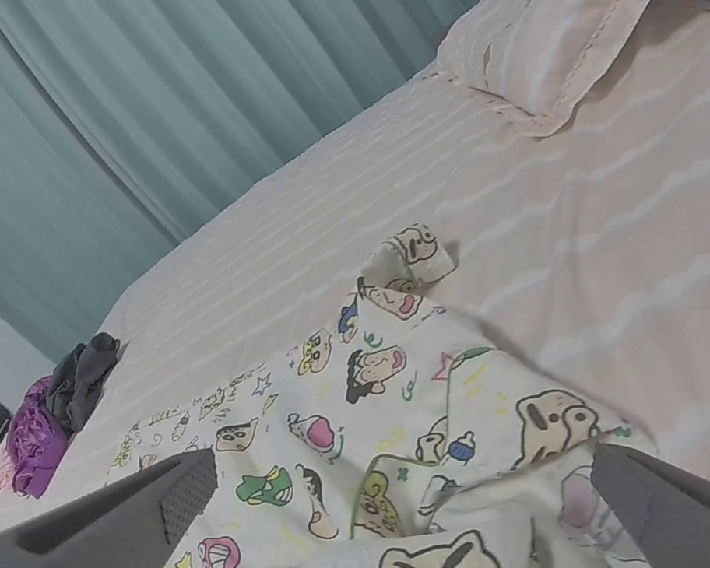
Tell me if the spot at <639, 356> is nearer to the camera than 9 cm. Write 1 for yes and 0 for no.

0

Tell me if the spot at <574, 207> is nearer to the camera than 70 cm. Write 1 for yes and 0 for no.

1

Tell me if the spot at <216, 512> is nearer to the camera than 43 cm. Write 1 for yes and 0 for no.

1

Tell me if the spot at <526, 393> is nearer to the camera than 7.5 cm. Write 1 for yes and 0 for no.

0

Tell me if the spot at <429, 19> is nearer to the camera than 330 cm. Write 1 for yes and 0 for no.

1

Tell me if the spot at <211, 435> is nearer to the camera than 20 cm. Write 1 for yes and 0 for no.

0

